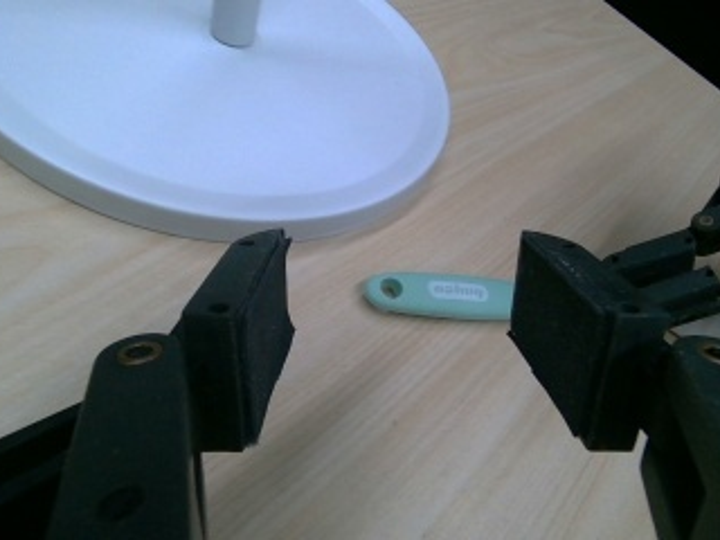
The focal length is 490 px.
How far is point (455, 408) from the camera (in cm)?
16.1
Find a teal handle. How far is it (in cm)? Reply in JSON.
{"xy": [412, 293], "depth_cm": 17.0}
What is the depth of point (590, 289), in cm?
8.3
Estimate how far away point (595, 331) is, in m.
0.077
